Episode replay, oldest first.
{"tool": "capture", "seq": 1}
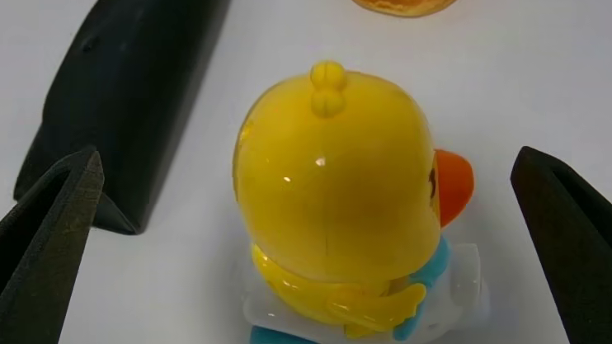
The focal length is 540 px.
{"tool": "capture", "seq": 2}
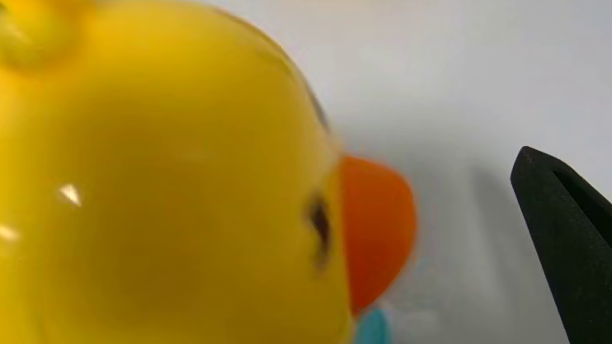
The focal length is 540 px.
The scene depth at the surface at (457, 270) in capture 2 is 17.9 centimetres.
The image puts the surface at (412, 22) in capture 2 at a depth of 23.4 centimetres.
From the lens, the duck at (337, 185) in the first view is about 12.2 centimetres away.
